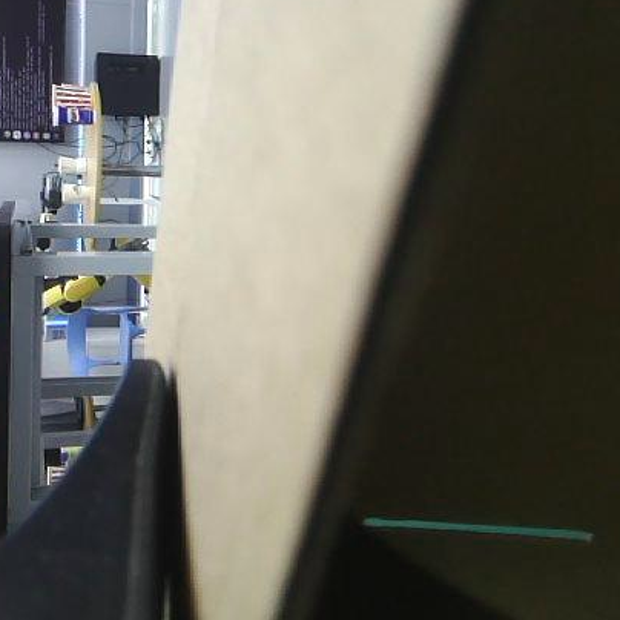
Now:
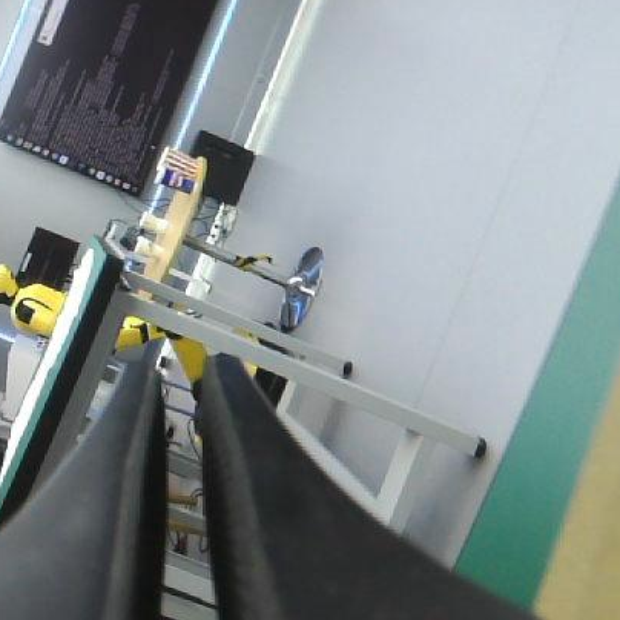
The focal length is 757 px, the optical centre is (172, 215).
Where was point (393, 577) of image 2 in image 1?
on the gripper
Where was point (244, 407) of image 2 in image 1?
on the gripper
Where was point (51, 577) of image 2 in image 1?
on the gripper
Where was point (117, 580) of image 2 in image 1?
on the gripper
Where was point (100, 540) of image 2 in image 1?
on the gripper
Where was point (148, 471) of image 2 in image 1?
on the gripper
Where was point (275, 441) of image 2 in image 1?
on the gripper
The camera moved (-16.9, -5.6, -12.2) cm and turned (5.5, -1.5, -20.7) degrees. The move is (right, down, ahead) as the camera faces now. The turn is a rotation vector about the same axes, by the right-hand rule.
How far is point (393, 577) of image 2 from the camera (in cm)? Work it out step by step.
Match in image 1: it moves with the camera, so can't triangulate
Depth by eye ~ 6.3 cm
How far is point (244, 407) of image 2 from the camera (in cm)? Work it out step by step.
Match in image 1: it moves with the camera, so can't triangulate
Depth by eye ~ 9.8 cm
